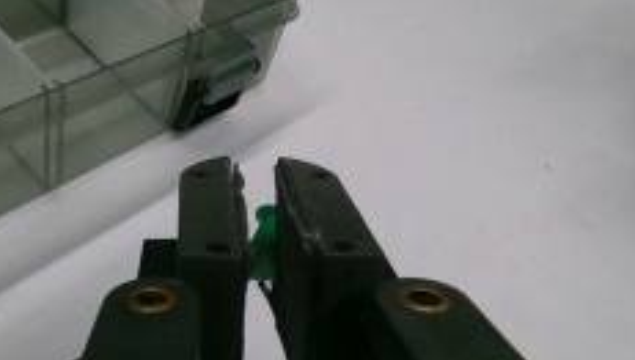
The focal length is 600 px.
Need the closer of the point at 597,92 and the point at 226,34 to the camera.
the point at 226,34
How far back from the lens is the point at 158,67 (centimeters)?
16.5 centimetres
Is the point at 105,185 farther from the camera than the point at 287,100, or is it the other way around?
the point at 287,100
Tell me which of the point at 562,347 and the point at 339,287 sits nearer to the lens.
the point at 339,287
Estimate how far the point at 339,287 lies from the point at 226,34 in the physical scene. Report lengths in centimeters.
12.1 centimetres
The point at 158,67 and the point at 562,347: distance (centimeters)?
15.2 centimetres
